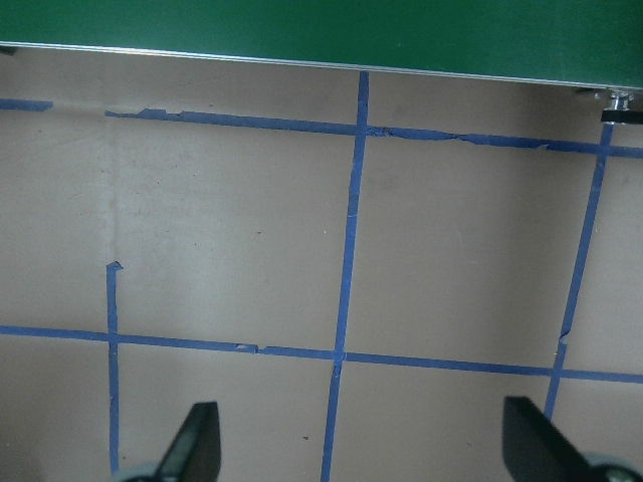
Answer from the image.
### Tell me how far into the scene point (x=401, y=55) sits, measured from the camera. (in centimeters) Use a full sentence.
Point (x=401, y=55) sits 36.8 centimeters from the camera.

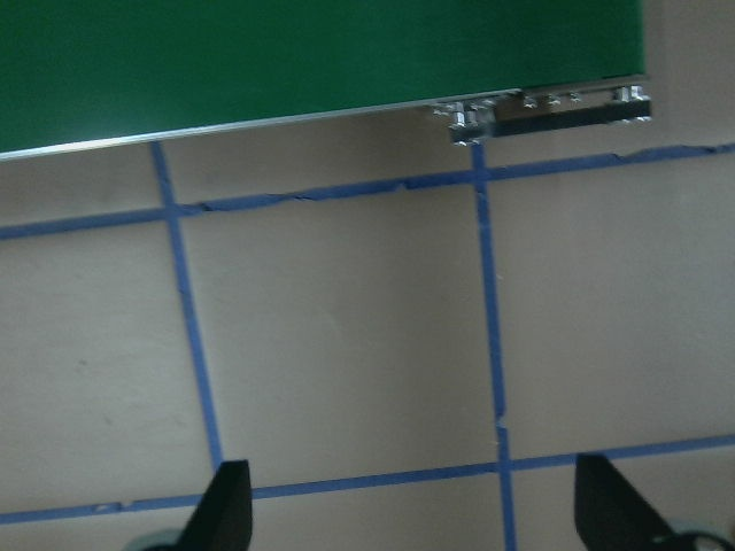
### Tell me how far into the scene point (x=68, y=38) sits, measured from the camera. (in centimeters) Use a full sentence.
Point (x=68, y=38) sits 31.8 centimeters from the camera.

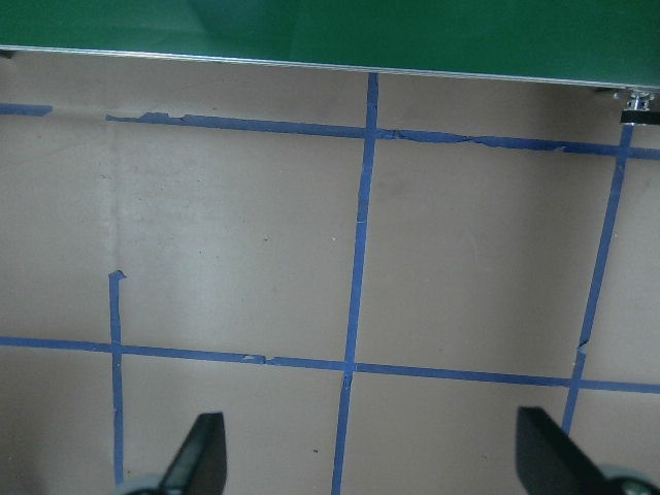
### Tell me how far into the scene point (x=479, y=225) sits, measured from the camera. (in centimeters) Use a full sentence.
Point (x=479, y=225) sits 46.7 centimeters from the camera.

